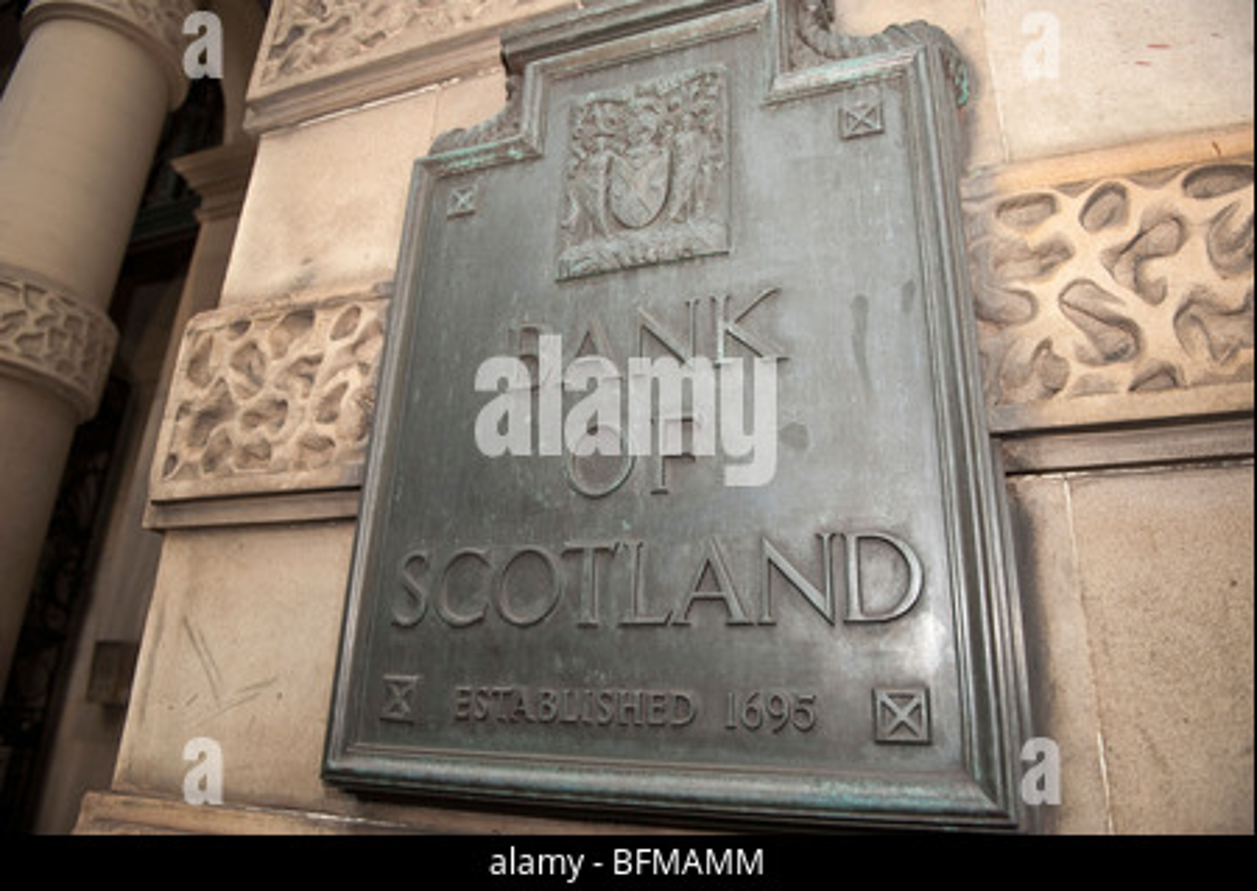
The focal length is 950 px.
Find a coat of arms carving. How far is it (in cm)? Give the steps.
Position in the image: (649, 177)
Edge pixels: (593, 275), (708, 68)
Apparent size = sqrt((708 - 593)^2 + (275 - 68)^2) = 237 px
Real size ≈ 28.8 cm
Distance from the camera = focal length * real size / apparent size = 950 * 28.8 / 237 = 115.4 cm
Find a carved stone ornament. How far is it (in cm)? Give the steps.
Position in the image: (272, 400)
Edge pixels: (152, 487), (381, 325)
Apparent size = sqrt((381 - 152)^2 + (487 - 325)^2) = 281 px
Real size ≈ 39.2 cm
Distance from the camera = focal length * real size / apparent size = 950 * 39.2 / 281 = 132.5 cm
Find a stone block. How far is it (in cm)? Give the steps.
Position in the image: (331, 205)
Edge pixels: (230, 305), (431, 90)
Apparent size = sqrt((431 - 230)^2 + (305 - 90)^2) = 294 px
Real size ≈ 45.1 cm
Distance from the camera = focal length * real size / apparent size = 950 * 45.1 / 294 = 145.7 cm
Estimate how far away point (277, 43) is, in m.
1.662
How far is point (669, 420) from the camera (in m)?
1.047
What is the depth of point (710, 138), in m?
1.143
